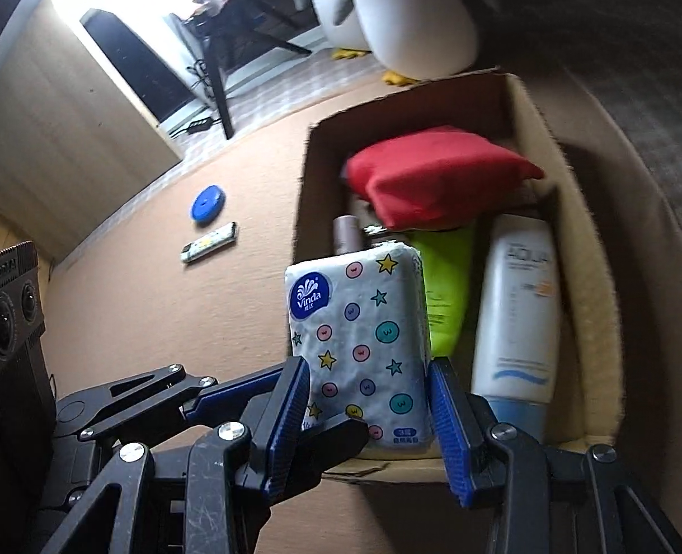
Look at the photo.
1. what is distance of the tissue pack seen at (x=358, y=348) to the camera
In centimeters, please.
11.9
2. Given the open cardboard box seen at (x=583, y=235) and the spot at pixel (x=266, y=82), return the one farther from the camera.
spot at pixel (x=266, y=82)
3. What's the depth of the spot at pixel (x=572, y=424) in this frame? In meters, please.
0.153
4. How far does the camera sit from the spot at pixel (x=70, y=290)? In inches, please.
22.9
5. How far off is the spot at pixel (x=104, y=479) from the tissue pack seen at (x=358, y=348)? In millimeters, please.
91
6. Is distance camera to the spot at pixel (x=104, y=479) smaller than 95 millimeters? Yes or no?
Yes
